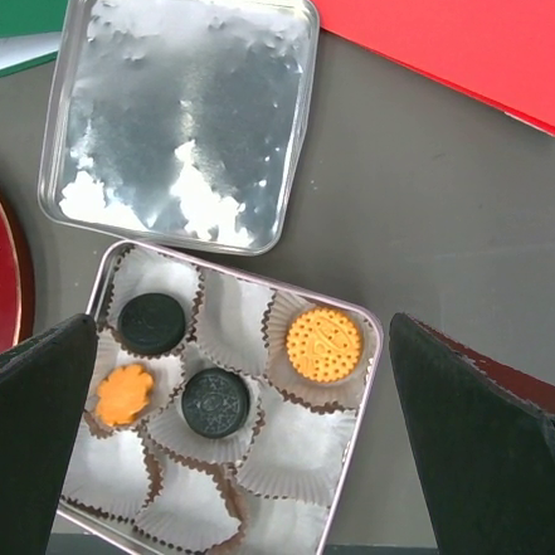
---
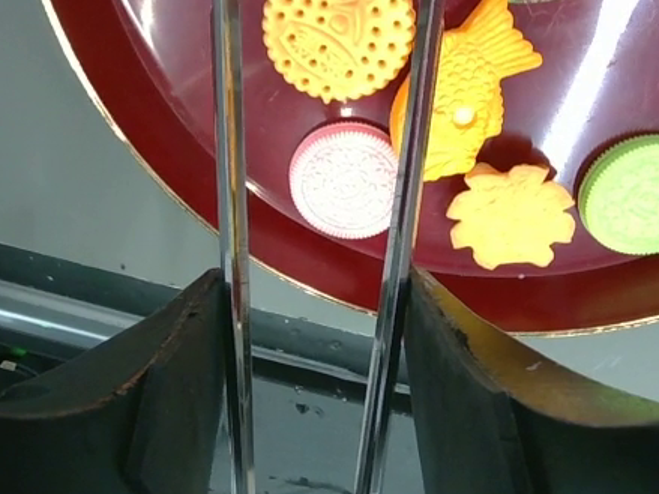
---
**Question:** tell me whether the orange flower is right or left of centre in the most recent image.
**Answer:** right

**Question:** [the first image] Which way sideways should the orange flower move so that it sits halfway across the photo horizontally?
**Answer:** right

